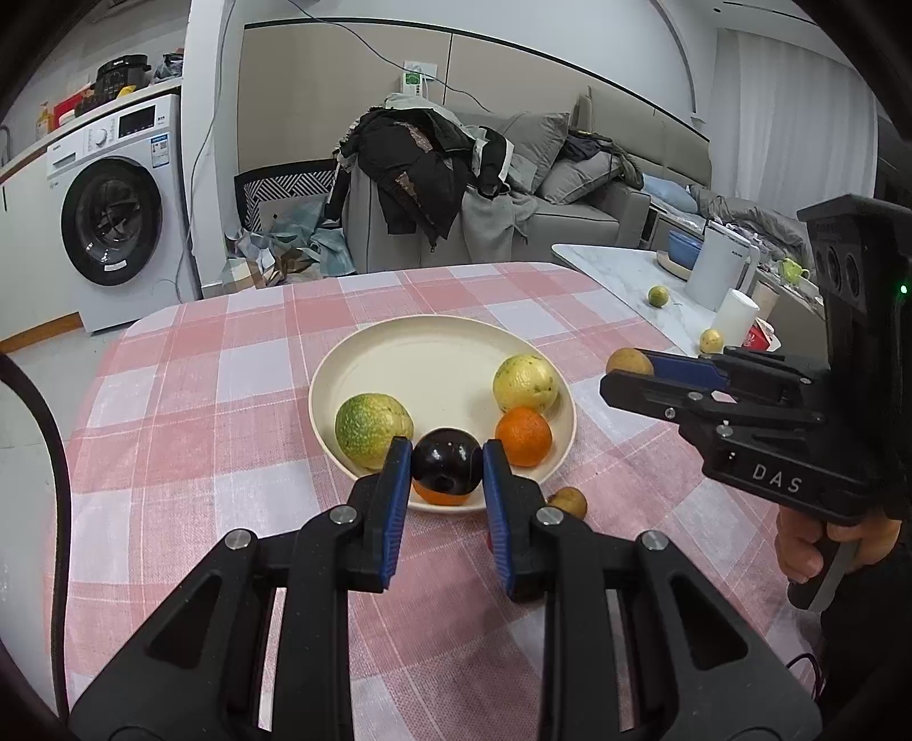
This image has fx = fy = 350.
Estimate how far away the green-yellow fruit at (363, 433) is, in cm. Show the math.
Actual size ~ 4.5 cm
Opposite edges: (344, 454), (396, 399)
Size in pixels = sqrt((396 - 344)**2 + (454 - 399)**2) = 76 px
Depth = focal length * actual size / size in pixels = 350 * 4.5 / 76 = 20.7 cm
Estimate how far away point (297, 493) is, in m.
0.20
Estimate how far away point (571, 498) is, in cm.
18.6
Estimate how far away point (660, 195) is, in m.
1.60
